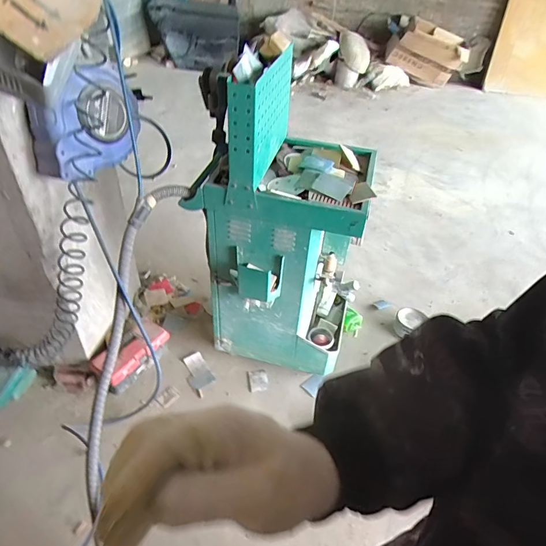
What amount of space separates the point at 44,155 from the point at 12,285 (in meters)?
0.485

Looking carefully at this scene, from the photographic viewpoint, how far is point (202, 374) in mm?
1654

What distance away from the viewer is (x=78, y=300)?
1.352 m

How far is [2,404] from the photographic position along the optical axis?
1447mm

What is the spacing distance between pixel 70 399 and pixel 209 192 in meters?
0.968

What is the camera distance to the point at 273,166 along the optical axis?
1.312 m

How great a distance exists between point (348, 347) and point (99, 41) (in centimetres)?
135.7

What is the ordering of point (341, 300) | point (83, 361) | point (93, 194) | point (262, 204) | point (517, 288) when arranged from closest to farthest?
1. point (262, 204)
2. point (93, 194)
3. point (83, 361)
4. point (341, 300)
5. point (517, 288)

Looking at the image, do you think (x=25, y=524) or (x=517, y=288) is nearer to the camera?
(x=25, y=524)

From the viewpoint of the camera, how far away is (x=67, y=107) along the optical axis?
3.394 feet

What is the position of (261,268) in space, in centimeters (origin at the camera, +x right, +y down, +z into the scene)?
(-3.6, -1.4, 132.4)

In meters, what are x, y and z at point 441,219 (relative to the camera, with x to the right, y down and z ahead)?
(1.061, -0.340, 2.619)

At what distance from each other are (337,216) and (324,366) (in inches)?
26.10

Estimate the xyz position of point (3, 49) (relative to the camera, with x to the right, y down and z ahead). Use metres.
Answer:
(-0.529, -0.438, 0.814)

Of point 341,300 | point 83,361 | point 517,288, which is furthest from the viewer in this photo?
point 517,288

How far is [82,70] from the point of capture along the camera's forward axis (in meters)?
1.017

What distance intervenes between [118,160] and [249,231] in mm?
430

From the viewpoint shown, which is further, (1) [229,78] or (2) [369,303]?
(2) [369,303]

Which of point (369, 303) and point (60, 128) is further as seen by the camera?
point (369, 303)

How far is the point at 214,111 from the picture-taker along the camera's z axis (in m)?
1.096

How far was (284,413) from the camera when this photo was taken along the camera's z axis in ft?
5.179

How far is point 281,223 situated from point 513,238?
6.368 feet

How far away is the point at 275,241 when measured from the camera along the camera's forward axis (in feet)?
4.051
